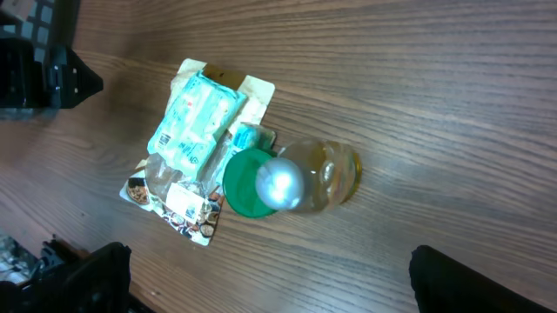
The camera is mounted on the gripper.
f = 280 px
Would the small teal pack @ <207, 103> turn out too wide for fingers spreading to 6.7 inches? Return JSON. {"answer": false}
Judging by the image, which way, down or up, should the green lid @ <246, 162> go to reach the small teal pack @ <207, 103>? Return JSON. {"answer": "up"}
